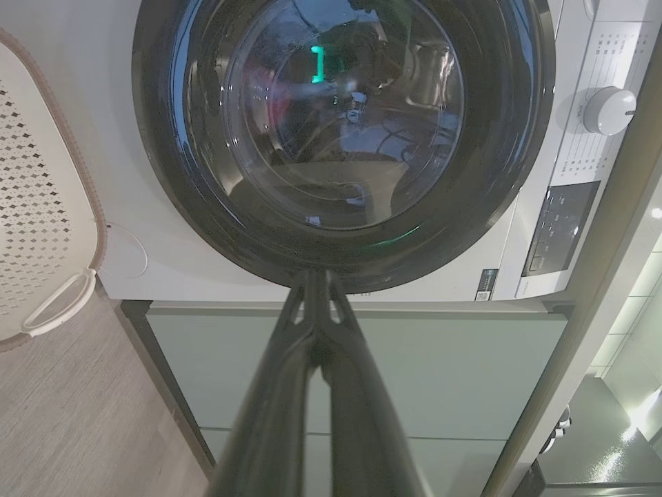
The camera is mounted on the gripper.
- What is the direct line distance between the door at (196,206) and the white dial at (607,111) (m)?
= 0.528
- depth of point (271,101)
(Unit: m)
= 0.440
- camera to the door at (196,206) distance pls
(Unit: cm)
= 45.7
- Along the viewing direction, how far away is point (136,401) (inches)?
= 30.1
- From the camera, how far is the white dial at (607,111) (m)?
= 0.394
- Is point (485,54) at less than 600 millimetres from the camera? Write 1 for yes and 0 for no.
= 1
